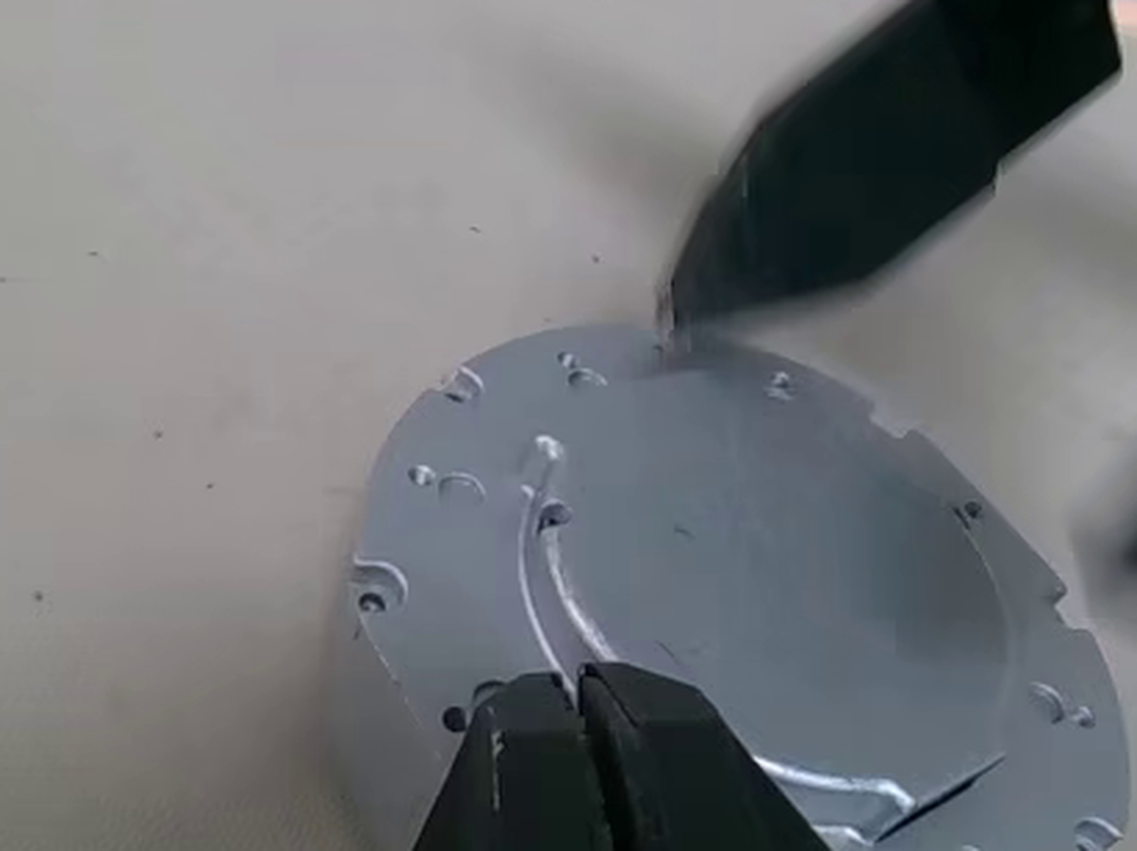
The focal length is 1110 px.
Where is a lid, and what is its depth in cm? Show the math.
Location: (741, 630)
Endpoints: (352, 544), (1126, 762)
Apparent span = sqrt((1126 - 352)**2 + (762 - 544)**2) = 804 px
True span ~ 10.0 cm
Depth = focal length * true span / apparent span = 1110 * 10.0 / 804 = 13.8 cm
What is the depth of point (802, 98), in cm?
13.2
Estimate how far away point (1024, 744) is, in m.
0.134
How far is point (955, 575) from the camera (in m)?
0.149
